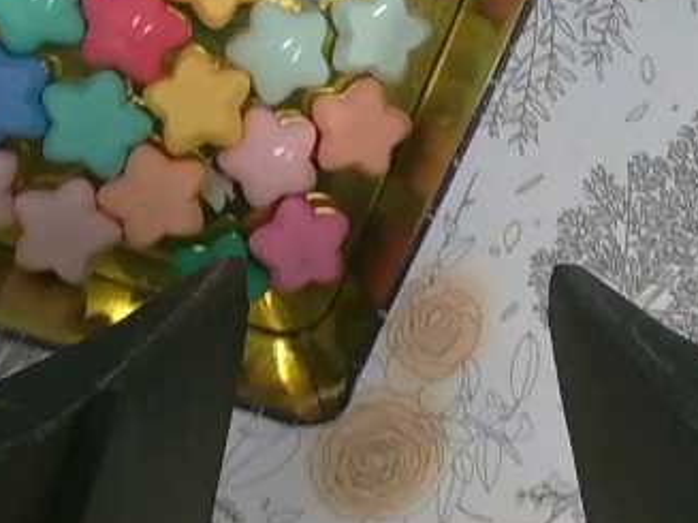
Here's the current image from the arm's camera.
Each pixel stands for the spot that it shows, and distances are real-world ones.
**Checking: how far is the spot at pixel 417,297 from the spot at pixel 624,419?**
approximately 5.1 inches

**How far into the scene is the spot at pixel 577,225, counting from the camera?**
approximately 9.2 inches

**dist the spot at pixel 630,402 to the spot at pixel 487,186?**
approximately 5.2 inches

**What distance separates the spot at pixel 107,193 from the spot at pixel 577,225?**
approximately 5.0 inches

**closer one? the spot at pixel 107,193 / the spot at pixel 417,297**
the spot at pixel 107,193

**From this vantage point, how far off is the spot at pixel 487,186?**
approximately 8.9 inches

